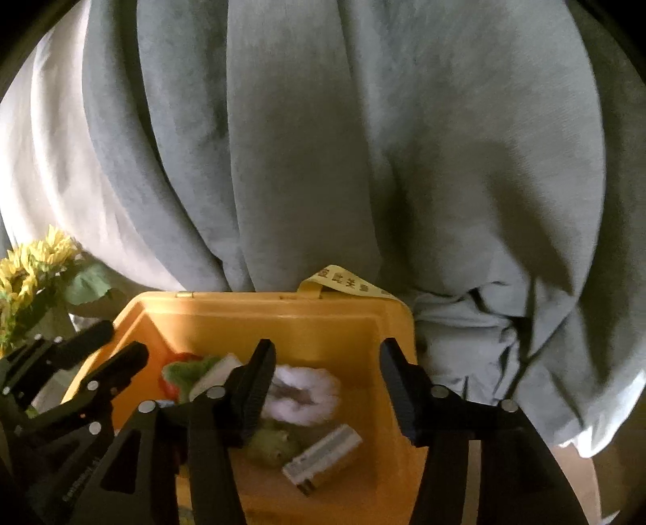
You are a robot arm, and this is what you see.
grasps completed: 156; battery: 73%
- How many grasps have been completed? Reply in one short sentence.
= 156 grasps have been completed.
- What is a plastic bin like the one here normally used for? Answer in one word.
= Storage
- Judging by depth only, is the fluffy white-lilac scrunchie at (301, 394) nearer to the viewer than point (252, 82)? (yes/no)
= No.
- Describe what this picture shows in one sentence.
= Black gripper fingers reach toward an orange bin holding a few small items, with grey fabric draped behind it and yellow flowers to the left.
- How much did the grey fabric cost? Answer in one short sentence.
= I can't tell the fabric's price from the photo.
